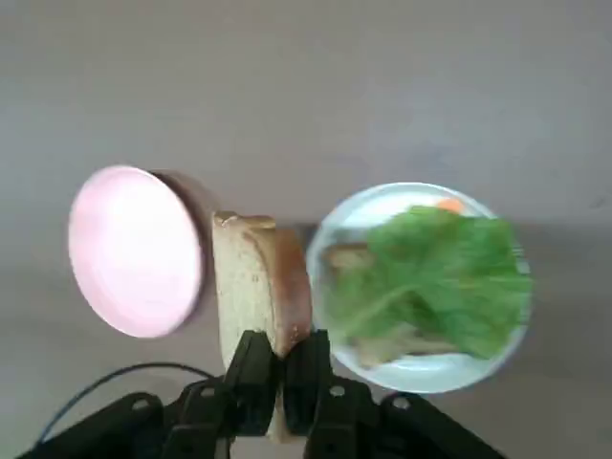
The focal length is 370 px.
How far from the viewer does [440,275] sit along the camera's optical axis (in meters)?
0.278

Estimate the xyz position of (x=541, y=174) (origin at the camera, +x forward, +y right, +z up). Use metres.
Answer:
(0.285, 0.181, 0.046)

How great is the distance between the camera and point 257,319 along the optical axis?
14.5cm

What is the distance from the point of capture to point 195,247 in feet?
1.341

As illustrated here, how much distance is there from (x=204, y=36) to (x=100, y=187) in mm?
212

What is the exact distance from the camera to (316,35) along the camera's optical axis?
337 millimetres

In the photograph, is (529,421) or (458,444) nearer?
(458,444)

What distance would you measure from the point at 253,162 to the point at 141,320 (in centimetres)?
23.5

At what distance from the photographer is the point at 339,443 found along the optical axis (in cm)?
7.9

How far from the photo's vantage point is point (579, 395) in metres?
0.294

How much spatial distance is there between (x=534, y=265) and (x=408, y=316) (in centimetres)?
10.8

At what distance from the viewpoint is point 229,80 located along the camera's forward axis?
0.377 m

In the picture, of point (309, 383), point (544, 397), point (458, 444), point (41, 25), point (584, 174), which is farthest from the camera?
point (41, 25)

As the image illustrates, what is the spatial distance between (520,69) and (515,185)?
0.088 m

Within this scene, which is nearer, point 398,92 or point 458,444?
point 458,444

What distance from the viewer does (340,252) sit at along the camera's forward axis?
0.332m

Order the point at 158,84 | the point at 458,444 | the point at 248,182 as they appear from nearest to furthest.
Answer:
the point at 458,444 < the point at 248,182 < the point at 158,84

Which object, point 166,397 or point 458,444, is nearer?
point 458,444

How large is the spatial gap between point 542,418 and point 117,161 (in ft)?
1.683

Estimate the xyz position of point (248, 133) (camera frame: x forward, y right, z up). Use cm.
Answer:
(37.6, -6.2, 10.2)

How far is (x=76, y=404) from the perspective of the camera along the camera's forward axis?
1.777 ft

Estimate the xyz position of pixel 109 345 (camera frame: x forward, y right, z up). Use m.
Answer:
(0.497, -0.270, -0.152)

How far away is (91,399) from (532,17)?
0.674 meters
